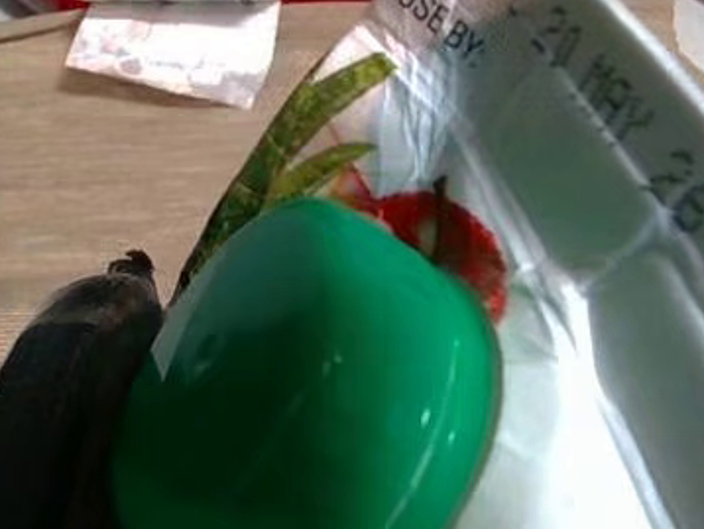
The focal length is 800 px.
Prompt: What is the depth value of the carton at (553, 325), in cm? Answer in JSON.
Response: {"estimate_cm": 6.9}

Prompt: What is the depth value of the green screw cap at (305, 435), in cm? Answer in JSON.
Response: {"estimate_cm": 6.0}

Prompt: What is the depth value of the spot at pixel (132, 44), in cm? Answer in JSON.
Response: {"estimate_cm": 28.2}

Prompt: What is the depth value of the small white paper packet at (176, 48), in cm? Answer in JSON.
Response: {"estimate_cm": 28.7}

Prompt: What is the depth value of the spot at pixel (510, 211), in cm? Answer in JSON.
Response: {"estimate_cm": 6.9}

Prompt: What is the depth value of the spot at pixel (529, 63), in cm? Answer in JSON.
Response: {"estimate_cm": 6.8}

